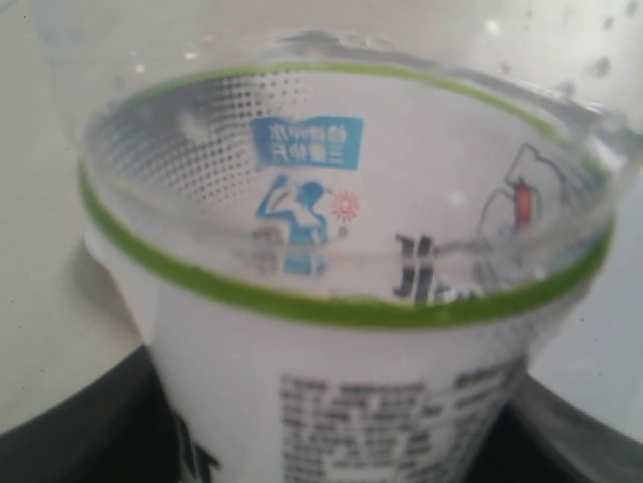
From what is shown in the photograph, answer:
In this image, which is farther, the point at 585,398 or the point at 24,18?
the point at 24,18

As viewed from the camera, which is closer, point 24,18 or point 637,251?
point 637,251

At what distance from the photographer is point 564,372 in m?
0.193

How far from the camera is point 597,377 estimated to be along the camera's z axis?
0.624ft

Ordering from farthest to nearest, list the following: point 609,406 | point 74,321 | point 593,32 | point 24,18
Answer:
point 24,18, point 593,32, point 74,321, point 609,406

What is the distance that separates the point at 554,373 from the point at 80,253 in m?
0.226

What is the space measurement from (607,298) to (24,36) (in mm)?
423

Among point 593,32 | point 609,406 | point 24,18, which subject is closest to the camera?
point 609,406

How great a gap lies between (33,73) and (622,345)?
386 mm

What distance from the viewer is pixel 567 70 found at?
0.292m

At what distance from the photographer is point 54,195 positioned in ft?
0.923

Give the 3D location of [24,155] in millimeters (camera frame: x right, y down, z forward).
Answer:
(-179, -39, 303)

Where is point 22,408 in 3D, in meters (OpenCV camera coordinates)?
(-0.126, 0.080, 0.211)

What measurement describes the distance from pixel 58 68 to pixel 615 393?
1.191ft

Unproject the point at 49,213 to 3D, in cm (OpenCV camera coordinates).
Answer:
(-14.8, -0.3, 27.4)

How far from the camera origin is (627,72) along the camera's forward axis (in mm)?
286

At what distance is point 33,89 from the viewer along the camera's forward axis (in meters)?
0.341

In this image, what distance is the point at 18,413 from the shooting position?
21.0cm

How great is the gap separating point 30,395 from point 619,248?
0.868 feet

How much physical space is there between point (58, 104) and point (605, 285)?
0.331m

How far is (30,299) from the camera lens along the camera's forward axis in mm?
243

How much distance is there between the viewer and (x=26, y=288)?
247 mm
